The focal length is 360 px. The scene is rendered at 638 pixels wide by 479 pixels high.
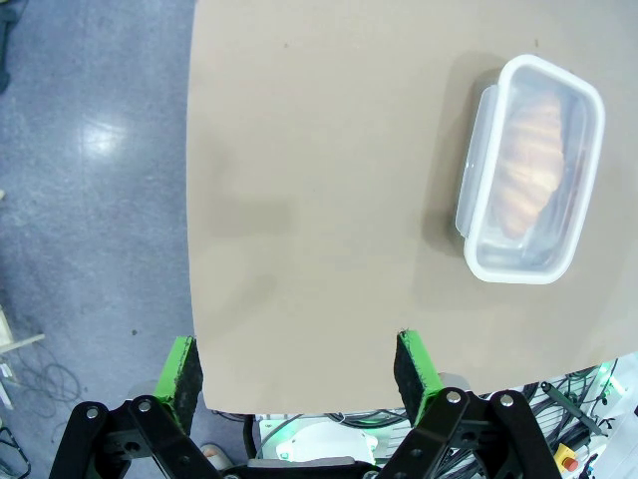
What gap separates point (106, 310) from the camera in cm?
127.3

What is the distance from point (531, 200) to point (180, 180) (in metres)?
1.05

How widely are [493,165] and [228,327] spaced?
0.29 meters

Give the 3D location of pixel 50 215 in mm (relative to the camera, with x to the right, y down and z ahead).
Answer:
(-984, -121, 1116)

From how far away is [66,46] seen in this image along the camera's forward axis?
91.4cm

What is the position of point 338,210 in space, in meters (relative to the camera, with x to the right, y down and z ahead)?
(0.024, -0.033, 0.318)

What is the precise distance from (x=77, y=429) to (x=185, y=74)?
116.1cm

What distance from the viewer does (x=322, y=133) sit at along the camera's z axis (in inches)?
11.53

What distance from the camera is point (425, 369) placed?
10.8 centimetres

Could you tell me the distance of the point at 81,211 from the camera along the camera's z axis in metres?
1.13

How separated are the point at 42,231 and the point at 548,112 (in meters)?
1.53

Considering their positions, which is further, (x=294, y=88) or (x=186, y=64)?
(x=186, y=64)

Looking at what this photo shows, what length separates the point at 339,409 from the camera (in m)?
0.41

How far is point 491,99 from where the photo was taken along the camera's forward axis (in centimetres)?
28.2

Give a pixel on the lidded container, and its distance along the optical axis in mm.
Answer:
(530, 168), 321 mm

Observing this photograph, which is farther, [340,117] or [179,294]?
[179,294]

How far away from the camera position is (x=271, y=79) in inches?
10.75

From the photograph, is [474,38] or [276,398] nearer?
[474,38]
